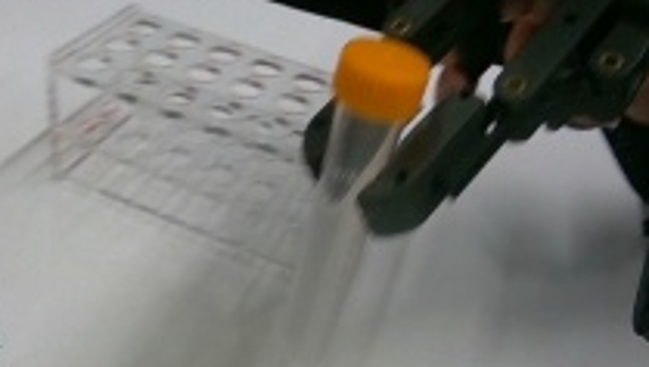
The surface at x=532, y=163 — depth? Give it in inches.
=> The depth is 17.9 in.
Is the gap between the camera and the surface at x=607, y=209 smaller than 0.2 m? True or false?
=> False.
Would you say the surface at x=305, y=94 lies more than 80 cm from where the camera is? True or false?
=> False.
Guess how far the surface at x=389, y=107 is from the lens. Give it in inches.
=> Maybe 6.0 in.
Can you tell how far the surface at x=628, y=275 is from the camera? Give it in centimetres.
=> 38.5 cm.
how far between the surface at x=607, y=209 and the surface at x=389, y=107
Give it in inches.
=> Around 12.6 in, point to point.
